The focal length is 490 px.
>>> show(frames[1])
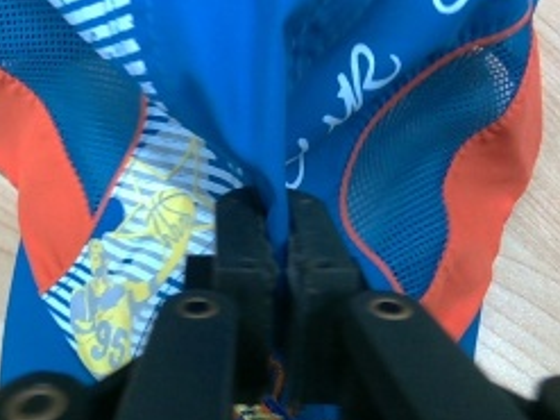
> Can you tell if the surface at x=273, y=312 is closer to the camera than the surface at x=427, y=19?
Yes.
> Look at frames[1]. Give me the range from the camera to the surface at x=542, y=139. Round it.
Approximately 8 inches.
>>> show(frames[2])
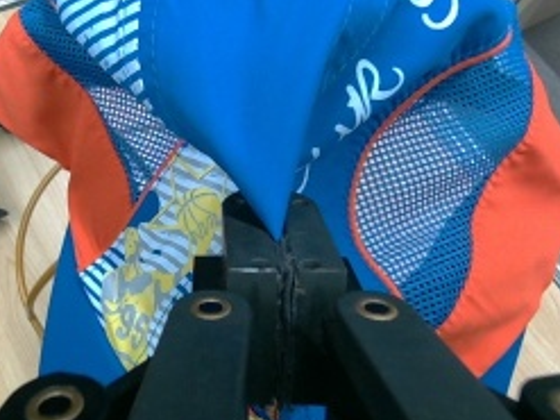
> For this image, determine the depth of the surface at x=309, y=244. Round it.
Approximately 3 inches.
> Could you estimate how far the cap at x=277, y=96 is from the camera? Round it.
Approximately 4 inches.
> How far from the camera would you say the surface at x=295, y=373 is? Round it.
Approximately 3 inches.
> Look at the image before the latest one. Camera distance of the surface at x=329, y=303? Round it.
Approximately 3 inches.
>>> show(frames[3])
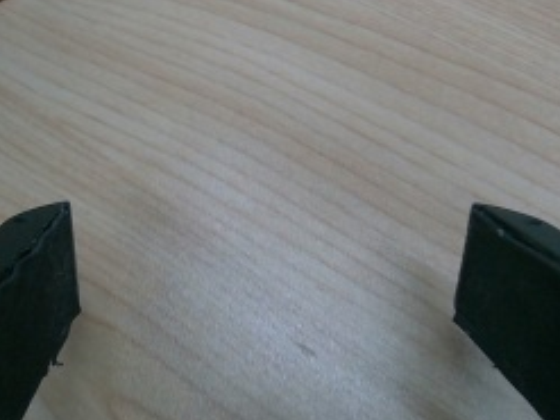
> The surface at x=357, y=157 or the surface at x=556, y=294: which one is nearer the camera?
The surface at x=556, y=294.
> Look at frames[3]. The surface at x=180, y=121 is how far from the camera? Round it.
Approximately 5 inches.
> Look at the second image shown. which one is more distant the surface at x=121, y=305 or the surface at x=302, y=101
The surface at x=121, y=305.
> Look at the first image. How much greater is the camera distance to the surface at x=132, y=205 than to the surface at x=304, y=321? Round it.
Approximately 2 inches.
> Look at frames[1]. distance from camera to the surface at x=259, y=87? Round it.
Approximately 4 inches.
